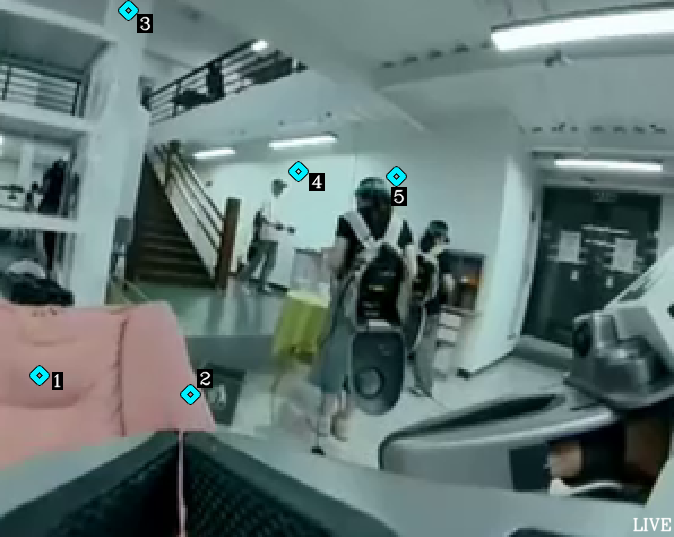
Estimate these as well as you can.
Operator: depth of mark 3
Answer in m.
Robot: 1.5 metres
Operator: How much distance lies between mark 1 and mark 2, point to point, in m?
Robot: 0.3 metres
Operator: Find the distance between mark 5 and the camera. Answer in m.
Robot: 4.3 metres
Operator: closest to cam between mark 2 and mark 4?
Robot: Mark 2
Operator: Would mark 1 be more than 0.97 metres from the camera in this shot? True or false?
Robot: False
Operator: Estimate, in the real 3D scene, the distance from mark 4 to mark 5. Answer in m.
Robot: 1.3 metres
